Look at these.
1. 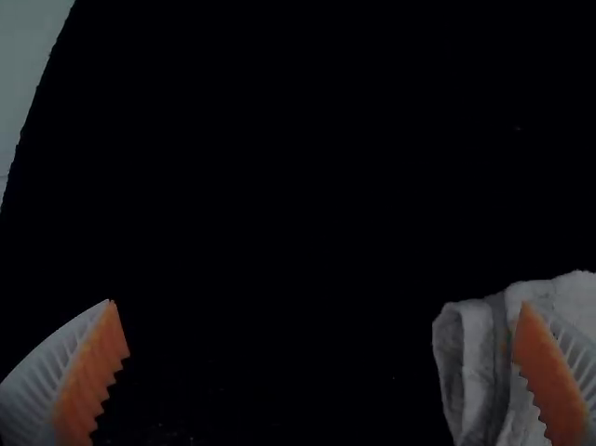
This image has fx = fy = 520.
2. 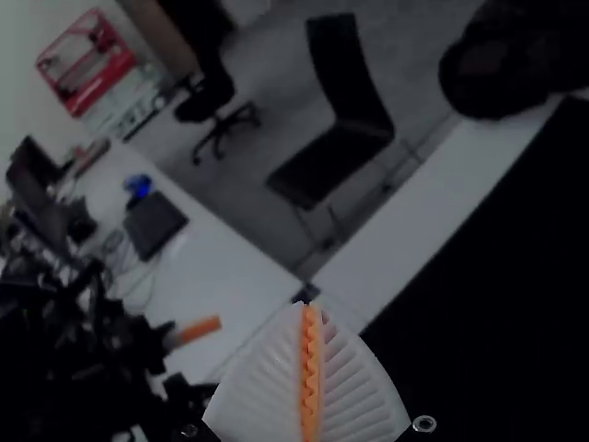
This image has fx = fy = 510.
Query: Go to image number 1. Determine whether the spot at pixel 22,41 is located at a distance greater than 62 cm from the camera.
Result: No.
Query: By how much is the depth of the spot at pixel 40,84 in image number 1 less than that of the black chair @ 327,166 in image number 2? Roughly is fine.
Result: 144 cm.
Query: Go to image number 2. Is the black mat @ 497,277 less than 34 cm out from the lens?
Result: No.
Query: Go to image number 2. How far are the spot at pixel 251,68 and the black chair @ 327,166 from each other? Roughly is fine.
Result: 317 cm.
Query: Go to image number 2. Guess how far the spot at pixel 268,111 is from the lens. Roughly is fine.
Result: 367 cm.
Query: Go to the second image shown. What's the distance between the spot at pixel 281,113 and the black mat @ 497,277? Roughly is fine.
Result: 306 cm.
